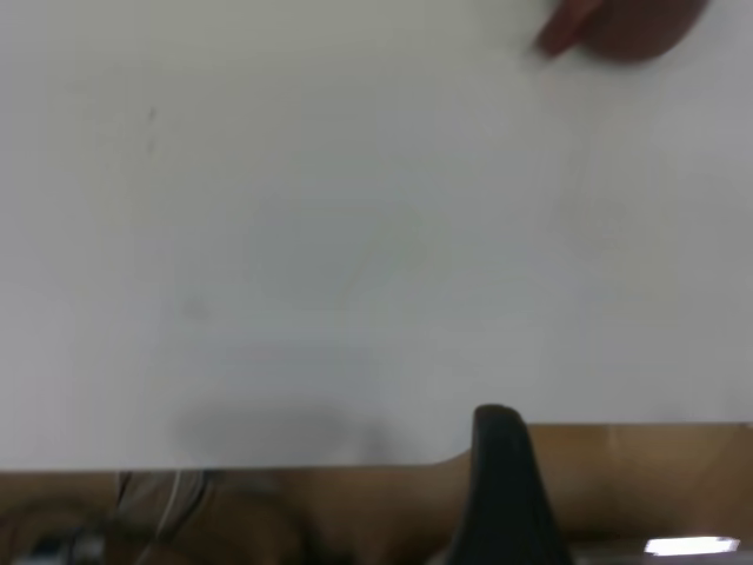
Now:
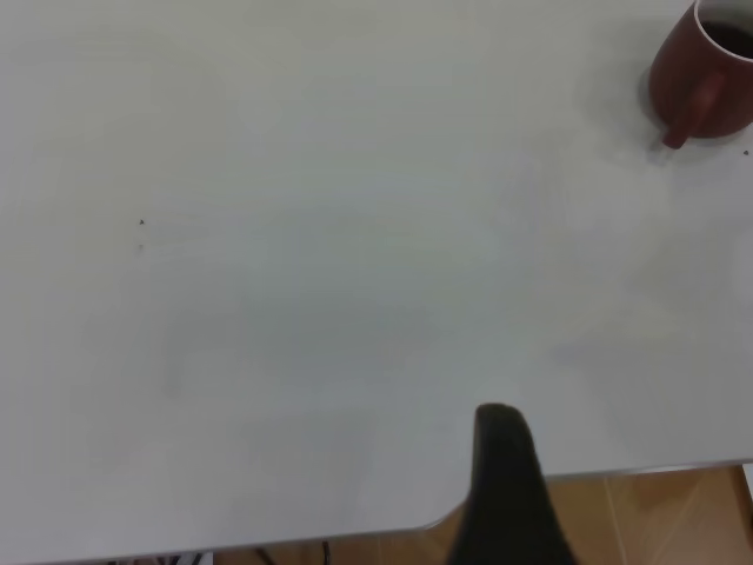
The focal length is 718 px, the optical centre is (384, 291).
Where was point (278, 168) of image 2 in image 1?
[304, 53]
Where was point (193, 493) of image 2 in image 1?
[208, 417]
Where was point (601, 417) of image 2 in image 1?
[632, 368]
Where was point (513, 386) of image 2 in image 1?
[544, 329]
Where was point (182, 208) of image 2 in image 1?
[195, 96]
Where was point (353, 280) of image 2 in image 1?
[382, 198]
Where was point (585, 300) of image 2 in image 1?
[634, 238]
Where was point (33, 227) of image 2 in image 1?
[29, 109]
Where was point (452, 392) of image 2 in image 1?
[479, 331]
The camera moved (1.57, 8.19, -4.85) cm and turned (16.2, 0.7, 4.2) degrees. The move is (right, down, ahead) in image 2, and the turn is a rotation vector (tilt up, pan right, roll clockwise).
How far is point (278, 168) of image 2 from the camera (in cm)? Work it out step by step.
In image 1: (304, 53)
Lens distortion: small
With the camera's turn undone = (304, 53) rotated by (-16.2, -0.7, -4.2) degrees = (290, 270)
Shift in y = 270 - 168 = 102 px
Pixels from centre = 270 - 291 = -21 px
Depth = (focal length · move down - pixels from centre · move ahead) / shift = (718 · 8.19 - (-21) · (-4.85)) / 102 = (5880.42 - 101.85) / 102 = 5778.57 / 102 = 56.7 cm
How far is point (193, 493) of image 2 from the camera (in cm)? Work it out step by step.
In image 1: (208, 417)
Lens distortion: small
With the camera's turn undone = (208, 417) rotated by (-16.2, -0.7, -4.2) degrees = (199, 659)
Shift in y = 659 - 493 = 166 px
Pixels from centre = 659 - 291 = 368 px
Depth = (focal length · move down - pixels from centre · move ahead) / shift = (718 · 8.19 - 368 · (-4.85)) / 166 = (5880.42 - (-1784.8)) / 166 = 7665.22 / 166 = 46.2 cm
